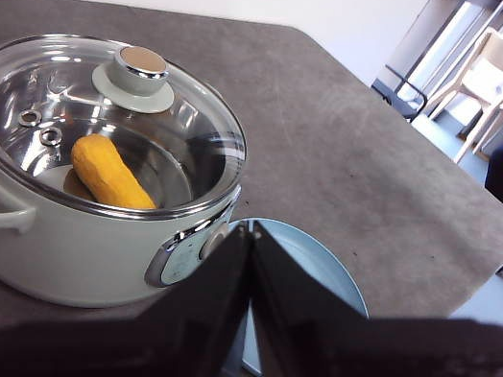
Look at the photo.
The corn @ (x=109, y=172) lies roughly 28.7 centimeters from the fingertips.
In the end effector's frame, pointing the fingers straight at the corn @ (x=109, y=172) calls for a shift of 12.4 centimeters left and 8.6 centimeters down.
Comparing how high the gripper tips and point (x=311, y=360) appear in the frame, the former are higher.
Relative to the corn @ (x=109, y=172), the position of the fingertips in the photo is lower.
